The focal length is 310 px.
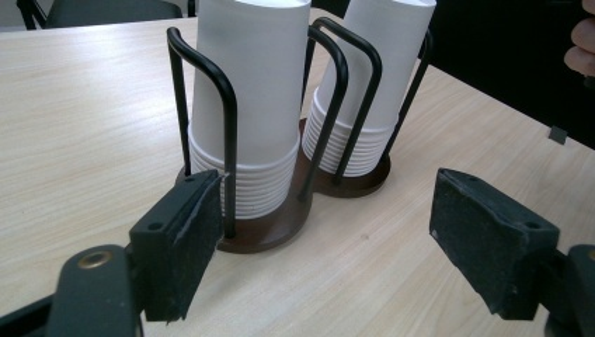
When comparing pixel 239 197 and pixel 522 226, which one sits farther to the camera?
pixel 239 197

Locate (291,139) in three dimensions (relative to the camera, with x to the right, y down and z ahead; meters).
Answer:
(-0.004, -0.018, 0.193)

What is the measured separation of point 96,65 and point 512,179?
48.7cm

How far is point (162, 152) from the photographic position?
0.878 feet

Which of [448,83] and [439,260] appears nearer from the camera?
[439,260]

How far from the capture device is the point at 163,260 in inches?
2.59

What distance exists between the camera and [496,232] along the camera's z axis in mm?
70

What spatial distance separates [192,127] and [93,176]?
110mm

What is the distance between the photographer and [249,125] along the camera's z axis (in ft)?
0.550

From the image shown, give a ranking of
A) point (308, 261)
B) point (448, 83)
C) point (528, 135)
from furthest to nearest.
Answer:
point (448, 83), point (528, 135), point (308, 261)

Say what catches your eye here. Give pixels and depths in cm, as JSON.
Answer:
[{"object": "holder", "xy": [281, 225], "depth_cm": 22.2}]

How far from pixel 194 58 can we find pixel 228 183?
0.069m

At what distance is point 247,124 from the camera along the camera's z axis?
0.548 ft

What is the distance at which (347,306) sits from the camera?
19.9 cm

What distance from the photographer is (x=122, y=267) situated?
0.061m

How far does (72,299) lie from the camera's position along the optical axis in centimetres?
5.3

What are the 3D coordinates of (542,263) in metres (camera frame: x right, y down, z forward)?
(0.053, 0.020, 0.065)

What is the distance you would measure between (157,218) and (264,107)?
10.4 cm
